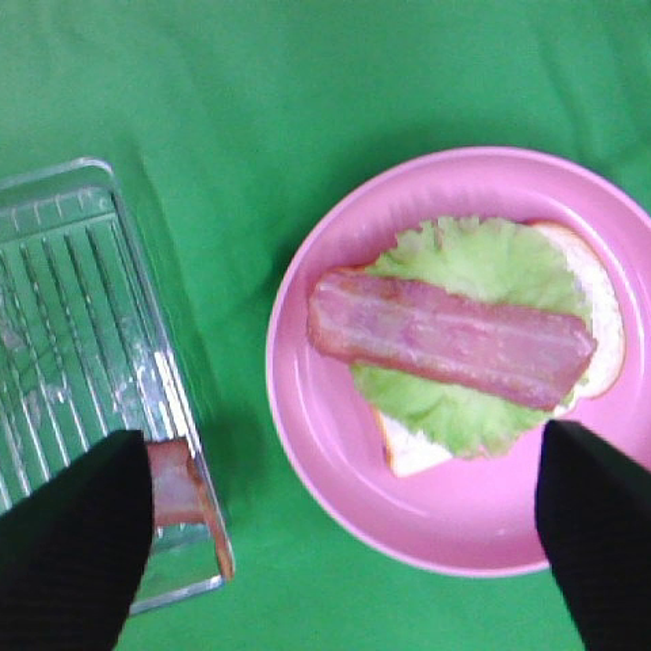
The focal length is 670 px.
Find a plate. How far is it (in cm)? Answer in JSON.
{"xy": [456, 518], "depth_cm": 34.0}
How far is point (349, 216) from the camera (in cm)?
31.9
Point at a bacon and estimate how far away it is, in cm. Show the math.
Pixel: (525, 356)
Opposite edges: (310, 307), (585, 369)
Apparent size = sqrt((585 - 310)**2 + (369 - 307)**2) = 282 px
True size ~ 13.3 cm
Distance from the camera = focal length * true size / apparent size = 670 * 13.3 / 282 = 31.6 cm
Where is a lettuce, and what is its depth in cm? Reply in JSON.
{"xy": [495, 261], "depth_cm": 32.1}
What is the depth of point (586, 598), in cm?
10.2
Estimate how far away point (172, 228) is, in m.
0.336
